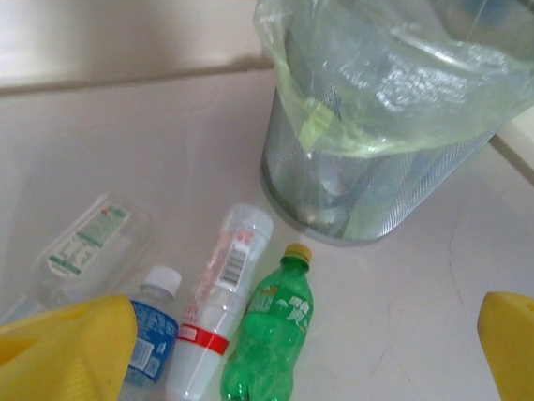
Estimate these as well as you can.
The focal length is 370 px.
The lateral and vertical move bringing the gripper in line with the red label seen at (217, 344) is 2.9 inches to the left and 7.6 inches down.
The z-distance from the camera to the red label seen at (217, 344) is 12.3 inches.
Taken left-right from the claw, the white bottle seen at (219, 297) is located 3.0 inches to the left.
Moving straight along its axis, the tool tip reaches the level of the white bottle seen at (219, 297) after 7.1 inches.
